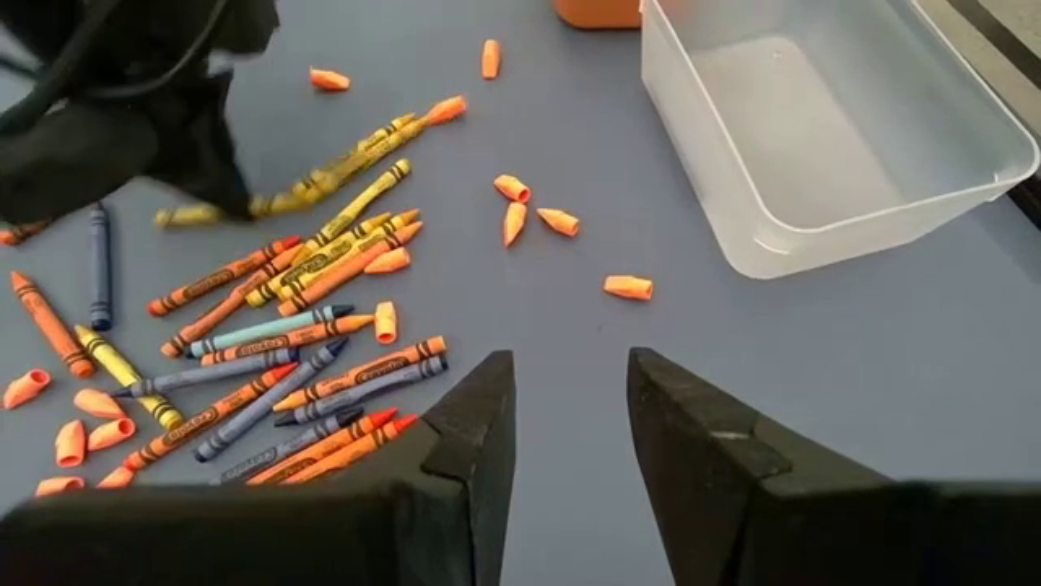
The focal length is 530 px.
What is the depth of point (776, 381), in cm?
25.9
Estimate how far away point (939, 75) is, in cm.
26.2
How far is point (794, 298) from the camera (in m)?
0.277
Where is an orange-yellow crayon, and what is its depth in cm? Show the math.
Position in the image: (348, 267)
Edge pixels: (280, 310), (420, 221)
Apparent size = sqrt((420 - 280)**2 + (310 - 221)**2) = 166 px
Actual size ~ 9.1 cm
Distance = focal length * actual size / apparent size = 530 * 9.1 / 166 = 29.1 cm
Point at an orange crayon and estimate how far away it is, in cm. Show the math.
Position in the image: (431, 347)
Edge pixels: (276, 406), (445, 342)
Apparent size = sqrt((445 - 276)**2 + (406 - 342)**2) = 181 px
Actual size ~ 9.1 cm
Distance = focal length * actual size / apparent size = 530 * 9.1 / 181 = 26.6 cm
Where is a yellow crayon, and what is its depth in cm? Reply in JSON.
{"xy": [103, 350], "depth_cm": 28.2}
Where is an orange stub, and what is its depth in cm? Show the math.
Position in the image: (635, 287)
Edge pixels: (606, 282), (652, 291)
Apparent size = sqrt((652 - 606)**2 + (291 - 282)**2) = 47 px
Actual size ~ 2.4 cm
Distance = focal length * actual size / apparent size = 530 * 2.4 / 47 = 27.1 cm
